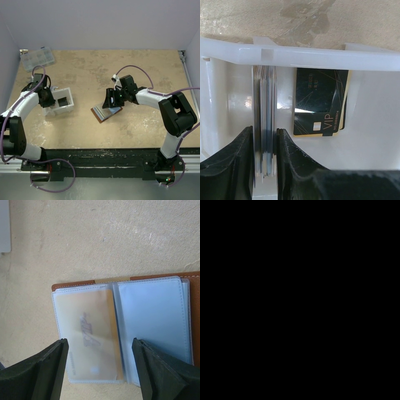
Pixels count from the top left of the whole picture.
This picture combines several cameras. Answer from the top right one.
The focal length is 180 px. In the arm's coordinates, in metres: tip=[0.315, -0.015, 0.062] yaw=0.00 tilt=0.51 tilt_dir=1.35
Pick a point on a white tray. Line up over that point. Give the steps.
White tray: pixel (313, 54)
Spot straight below the gripper: (266, 130)
Gap right in the picture ≈ 0.025 m
Gap up in the picture ≈ 0.064 m
Picture right, in the arm's axes = (cos(yaw), sin(yaw)) = (cos(0.00), sin(0.00)) = (1.000, 0.000)
Picture up, in the arm's axes = (-sin(yaw), cos(yaw)) = (0.000, 1.000)
Move = gap right × picture right + gap up × picture up = 0.025 × (1.000, 0.000) + 0.064 × (0.000, 1.000) = (0.025, 0.064) m
New position = tip + move = (0.315, -0.015) + (0.025, 0.064) = (0.340, 0.049) m
Length of the move = √(0.025² + 0.064²) = 0.069 m
Lined up already (within 0.02 m)? 0.069 ≥ 0.02, so no
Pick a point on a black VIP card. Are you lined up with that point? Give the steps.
Black VIP card: pixel (319, 104)
Spot straight below the gripper: (266, 130)
Gap right in the picture ≈ 0.061 m
Gap up in the picture ≈ 0.004 m
Picture right, in the arm's axes = (cos(yaw), sin(yaw)) = (cos(0.00), sin(0.00)) = (1.000, 0.000)
Picture up, in the arm's axes = (-sin(yaw), cos(yaw)) = (0.000, 1.000)
Move = gap right × picture right + gap up × picture up = 0.061 × (1.000, 0.000) + 0.004 × (0.000, 1.000) = (0.061, 0.004) m
New position = tip + move = (0.315, -0.015) + (0.061, 0.004) = (0.376, -0.011) m
Length of the move = √(0.061² + 0.004²) = 0.061 m
Lined up (within 0.02 m)? 0.061 ≥ 0.02, so no
